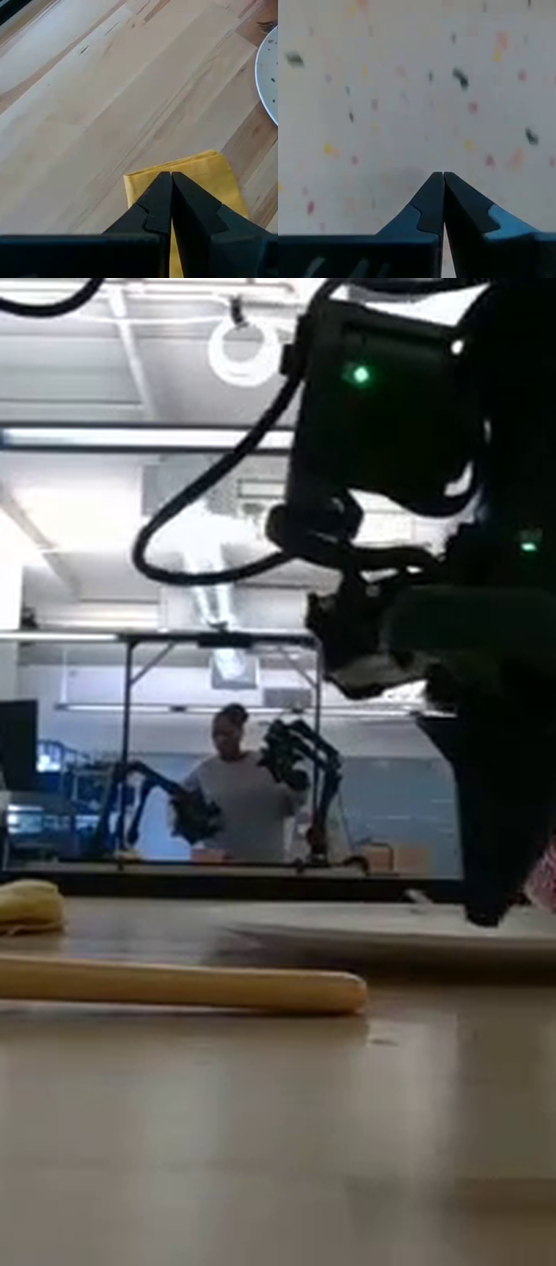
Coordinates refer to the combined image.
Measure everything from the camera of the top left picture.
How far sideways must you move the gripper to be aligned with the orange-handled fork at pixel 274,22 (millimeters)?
158 mm to the right.
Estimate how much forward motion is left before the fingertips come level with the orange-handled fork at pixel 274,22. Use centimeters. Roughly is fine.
28 cm.
